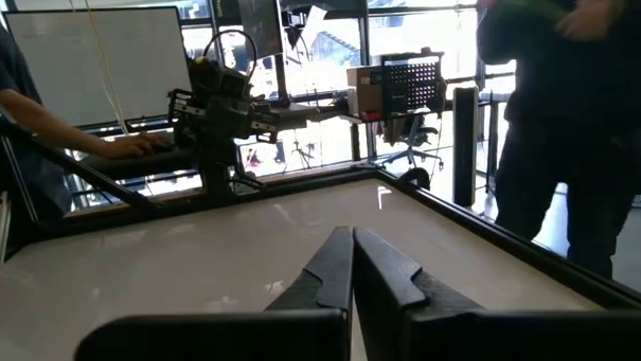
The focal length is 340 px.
How far away from the viewer does the spot at pixel x=212, y=231 sit (cm)?
=> about 61 cm
what is distance of the spot at pixel x=456, y=7 to the camera
Measure in cm.
=> about 423 cm
Is the spot at pixel x=129, y=249 farther from the camera than the spot at pixel x=53, y=14, or is it the other way around?
=> the spot at pixel x=53, y=14
please estimate depth for the spot at pixel x=499, y=242
Measure in cm.
=> about 47 cm
Less than 190 cm between the lens and the spot at pixel x=301, y=61?
=> no
Compute the depth of the spot at pixel x=308, y=67 in camera coordinates. Measure in cm.
=> about 380 cm
